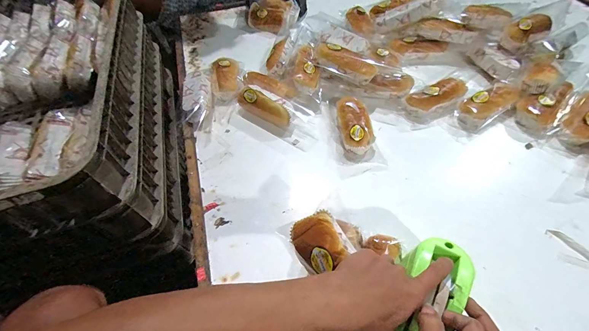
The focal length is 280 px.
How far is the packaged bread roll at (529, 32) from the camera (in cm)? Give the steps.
Opposite edges: (500, 44), (550, 17)
Actual size ≈ 13.9 cm
Size in the image = √((550 - 500)² + (44 - 17)²) = 57 px
Depth = focal length · actual size / size in the image = 280 · 13.9 / 57 = 68.3 cm
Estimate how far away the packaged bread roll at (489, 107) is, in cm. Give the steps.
Opposite edges: (460, 126), (514, 87)
Actual size ≈ 14.5 cm
Size in the image = √((514 - 460)² + (126 - 87)²) = 67 px
Depth = focal length · actual size / size in the image = 280 · 14.5 / 67 = 60.6 cm
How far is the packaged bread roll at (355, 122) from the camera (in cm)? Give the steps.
Opposite edges: (347, 96), (362, 155)
Actual size ≈ 13.1 cm
Size in the image = √((362 - 347)² + (155 - 96)²) = 61 px
Depth = focal length · actual size / size in the image = 280 · 13.1 / 61 = 60.1 cm
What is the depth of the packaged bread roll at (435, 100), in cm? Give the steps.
Opposite edges: (405, 115), (467, 87)
Actual size ≈ 15.5 cm
Size in the image = √((467 - 405)² + (115 - 87)²) = 68 px
Depth = focal length · actual size / size in the image = 280 · 15.5 / 68 = 63.8 cm
